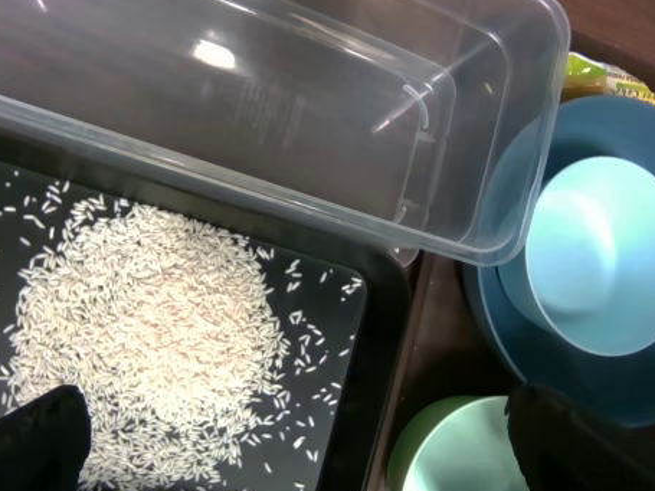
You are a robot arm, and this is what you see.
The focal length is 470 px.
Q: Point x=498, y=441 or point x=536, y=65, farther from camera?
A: Point x=498, y=441
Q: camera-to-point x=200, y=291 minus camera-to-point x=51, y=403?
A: About 7.4 inches
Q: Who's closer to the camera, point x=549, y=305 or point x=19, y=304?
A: Point x=19, y=304
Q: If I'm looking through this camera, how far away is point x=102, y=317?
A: About 9.9 inches
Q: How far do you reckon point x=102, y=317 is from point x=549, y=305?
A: About 11.4 inches
